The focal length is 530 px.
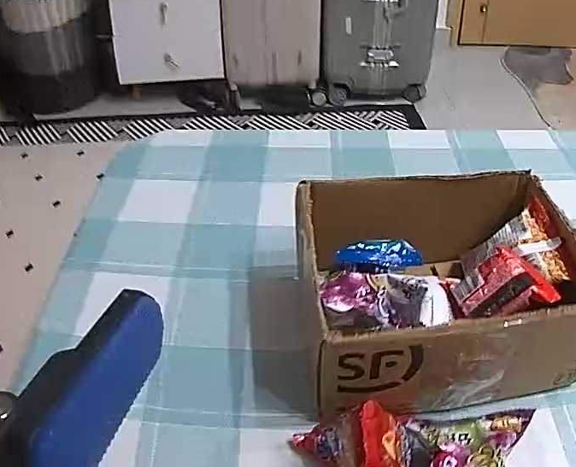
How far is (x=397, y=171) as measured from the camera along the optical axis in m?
0.716

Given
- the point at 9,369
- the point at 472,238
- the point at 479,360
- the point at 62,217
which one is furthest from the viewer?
the point at 62,217

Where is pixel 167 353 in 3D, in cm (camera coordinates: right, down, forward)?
(-12.0, 11.9, 50.1)

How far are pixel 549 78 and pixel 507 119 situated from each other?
1.794 ft

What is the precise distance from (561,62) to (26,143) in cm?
250.8

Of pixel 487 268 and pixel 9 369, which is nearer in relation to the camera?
pixel 487 268

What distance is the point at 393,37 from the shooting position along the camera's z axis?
176.3 centimetres

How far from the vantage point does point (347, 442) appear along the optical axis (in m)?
0.367

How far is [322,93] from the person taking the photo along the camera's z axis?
1.942 meters

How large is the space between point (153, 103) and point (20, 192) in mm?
654

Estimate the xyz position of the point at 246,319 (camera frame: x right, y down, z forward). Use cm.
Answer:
(-4.3, 8.8, 53.0)

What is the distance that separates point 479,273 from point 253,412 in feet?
0.763

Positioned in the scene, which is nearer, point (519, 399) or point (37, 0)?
point (519, 399)

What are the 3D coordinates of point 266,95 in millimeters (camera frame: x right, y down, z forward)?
(-90, -520, 1953)

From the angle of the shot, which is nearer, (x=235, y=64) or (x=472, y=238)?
(x=472, y=238)

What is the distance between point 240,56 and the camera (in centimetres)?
183.2

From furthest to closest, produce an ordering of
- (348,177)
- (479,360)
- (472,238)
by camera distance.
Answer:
(348,177) > (472,238) > (479,360)

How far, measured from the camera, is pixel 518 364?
388 millimetres

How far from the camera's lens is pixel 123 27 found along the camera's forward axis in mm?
1761

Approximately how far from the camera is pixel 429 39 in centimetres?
176.9

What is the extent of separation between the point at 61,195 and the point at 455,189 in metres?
1.469

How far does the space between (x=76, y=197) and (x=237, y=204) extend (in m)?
1.146

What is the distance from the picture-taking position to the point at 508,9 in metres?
2.285
